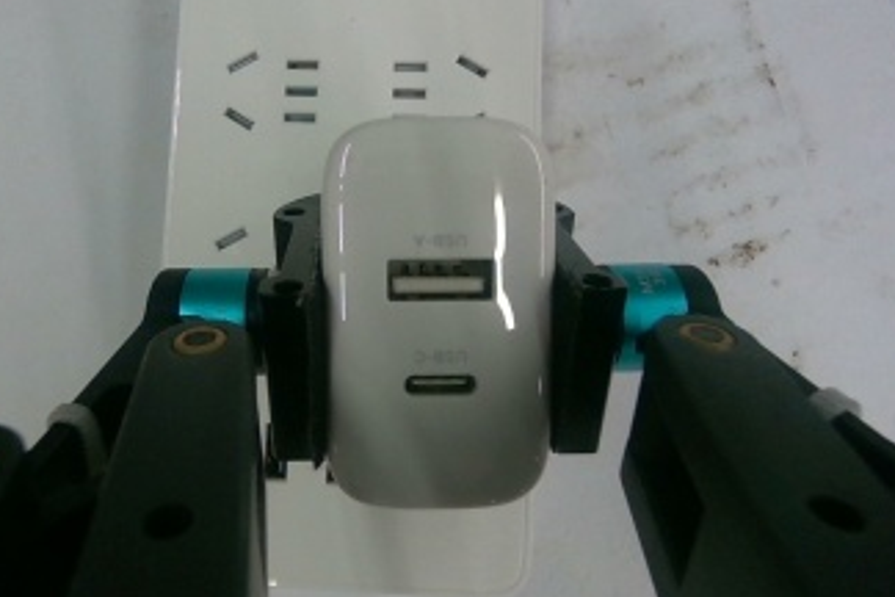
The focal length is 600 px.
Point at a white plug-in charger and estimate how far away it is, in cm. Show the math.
Pixel: (437, 200)
Edges: (437, 120), (437, 504)
Size in pixels = 504 − 120 = 384 px
True size ≈ 5.9 cm
Distance from the camera = focal length × true size ÷ size in pixels = 600 × 5.9 ÷ 384 = 9.2 cm
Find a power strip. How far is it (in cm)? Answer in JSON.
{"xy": [338, 34], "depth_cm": 14.0}
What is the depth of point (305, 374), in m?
0.086
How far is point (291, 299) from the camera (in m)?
0.082
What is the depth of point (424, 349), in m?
0.090
